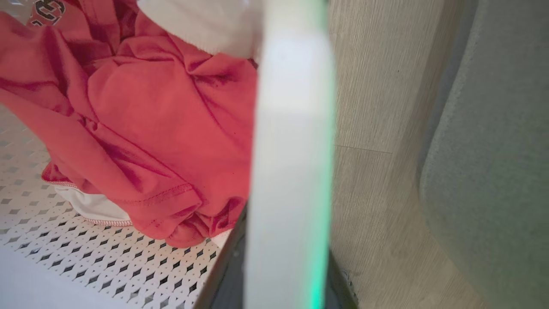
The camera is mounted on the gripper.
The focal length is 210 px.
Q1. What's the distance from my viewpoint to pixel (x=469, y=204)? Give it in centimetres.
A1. About 15.5 cm.

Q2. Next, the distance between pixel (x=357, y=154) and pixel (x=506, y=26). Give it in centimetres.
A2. Approximately 21.5 cm.

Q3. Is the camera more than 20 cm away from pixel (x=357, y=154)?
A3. yes

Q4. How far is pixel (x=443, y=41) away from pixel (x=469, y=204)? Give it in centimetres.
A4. approx 24.5 cm

